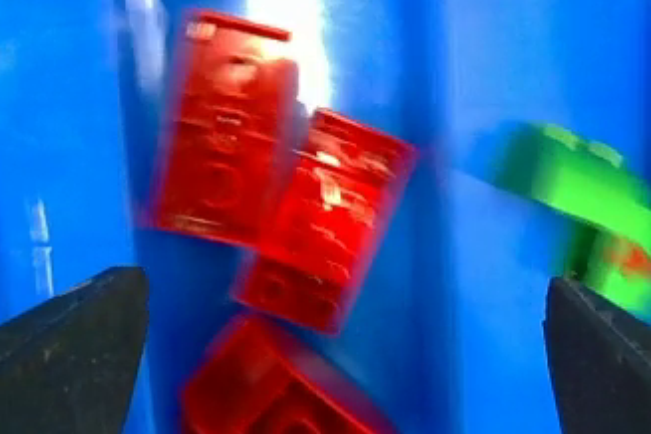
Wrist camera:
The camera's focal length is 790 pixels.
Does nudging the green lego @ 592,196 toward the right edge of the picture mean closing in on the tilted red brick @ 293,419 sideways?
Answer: no
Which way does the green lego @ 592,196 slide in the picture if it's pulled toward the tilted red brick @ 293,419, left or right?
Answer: left
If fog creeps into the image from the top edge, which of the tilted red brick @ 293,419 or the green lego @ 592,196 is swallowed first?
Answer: the green lego
